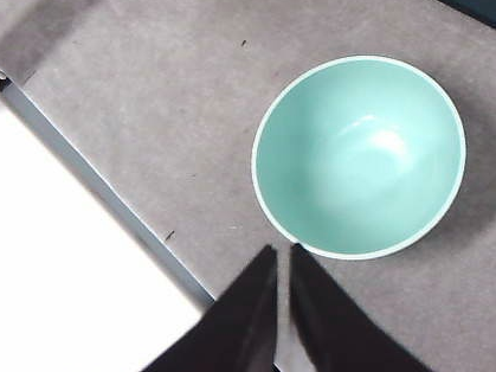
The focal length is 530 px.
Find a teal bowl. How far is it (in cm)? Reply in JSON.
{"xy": [359, 147], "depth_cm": 35.4}
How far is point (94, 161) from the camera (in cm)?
42.6
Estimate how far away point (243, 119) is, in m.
0.395
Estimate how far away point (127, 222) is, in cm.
39.8
